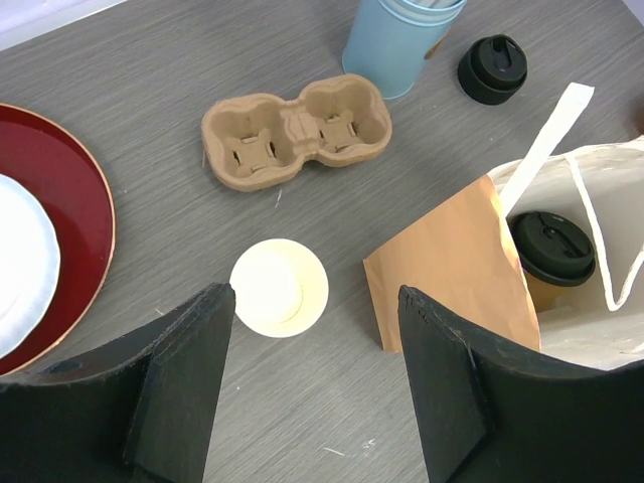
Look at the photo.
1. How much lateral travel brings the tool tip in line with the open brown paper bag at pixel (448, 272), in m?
0.093 meters to the right
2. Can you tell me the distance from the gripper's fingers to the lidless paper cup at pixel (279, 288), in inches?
8.7 inches
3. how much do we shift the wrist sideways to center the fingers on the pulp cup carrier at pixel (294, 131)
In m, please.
0.026 meters to the left
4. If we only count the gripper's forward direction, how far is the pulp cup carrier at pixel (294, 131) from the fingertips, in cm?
29.7 centimeters
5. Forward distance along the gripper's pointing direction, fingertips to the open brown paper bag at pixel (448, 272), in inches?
3.2 inches
